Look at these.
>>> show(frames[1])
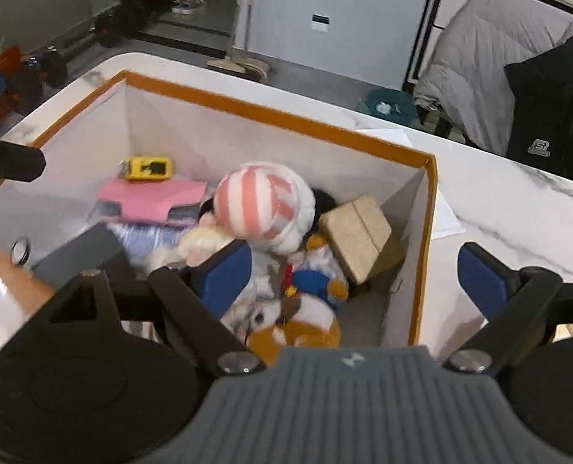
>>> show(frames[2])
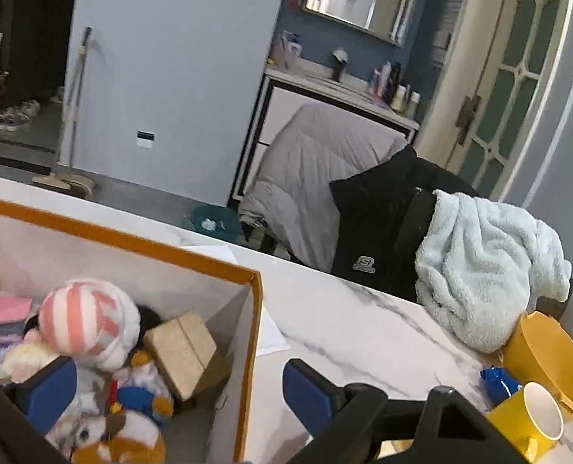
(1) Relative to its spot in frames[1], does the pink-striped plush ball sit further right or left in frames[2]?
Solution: left
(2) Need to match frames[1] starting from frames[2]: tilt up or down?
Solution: down
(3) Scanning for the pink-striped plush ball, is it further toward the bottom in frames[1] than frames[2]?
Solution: no
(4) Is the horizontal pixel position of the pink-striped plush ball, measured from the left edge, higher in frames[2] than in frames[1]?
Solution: no
